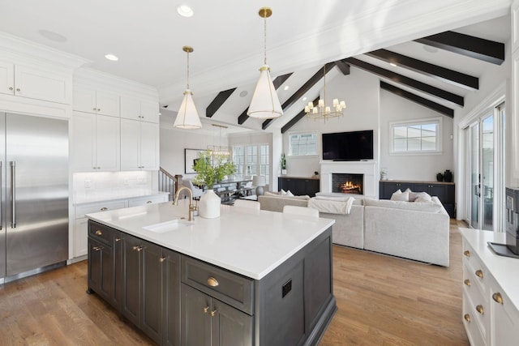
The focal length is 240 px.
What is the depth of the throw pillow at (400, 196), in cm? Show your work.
Edge pixels: (390, 197), (408, 199)
Actual size ≈ 31.4 cm
Apparent size = √((408 − 390)² + (199 − 197)²) = 18 px
Depth = focal length × actual size / apparent size = 240 × 31.4 / 18 = 418.7 cm
